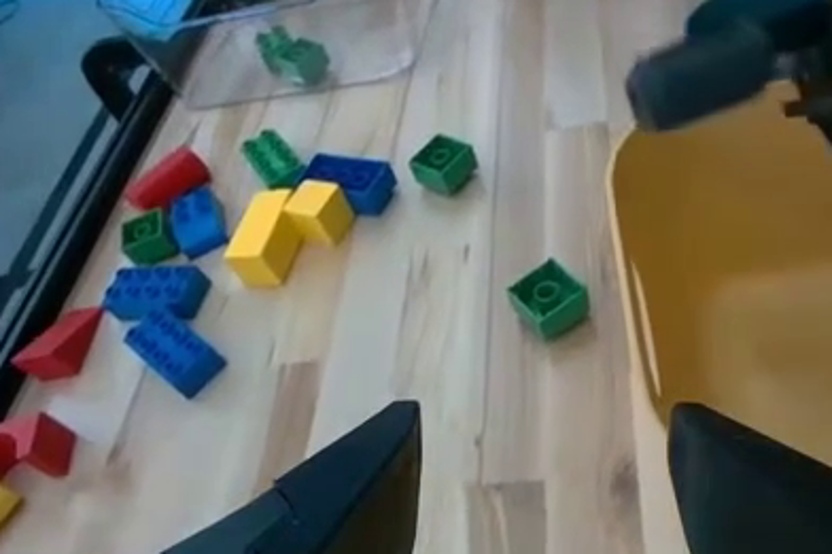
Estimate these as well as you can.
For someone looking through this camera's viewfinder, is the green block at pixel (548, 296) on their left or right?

Right

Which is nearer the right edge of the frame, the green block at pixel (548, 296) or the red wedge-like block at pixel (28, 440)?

The green block

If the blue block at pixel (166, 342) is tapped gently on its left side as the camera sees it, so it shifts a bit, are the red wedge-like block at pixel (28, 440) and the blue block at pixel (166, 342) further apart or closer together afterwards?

Further apart

